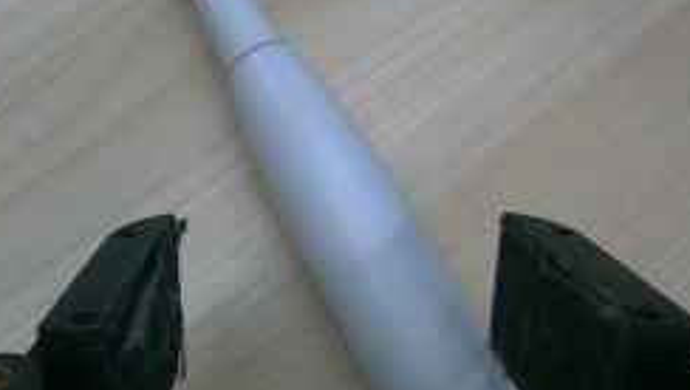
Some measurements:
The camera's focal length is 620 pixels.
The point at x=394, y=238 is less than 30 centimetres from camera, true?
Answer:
Yes
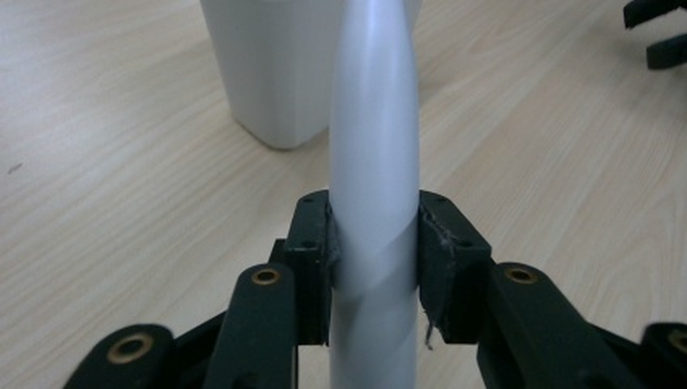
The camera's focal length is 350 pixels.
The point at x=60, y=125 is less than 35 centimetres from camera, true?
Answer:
Yes
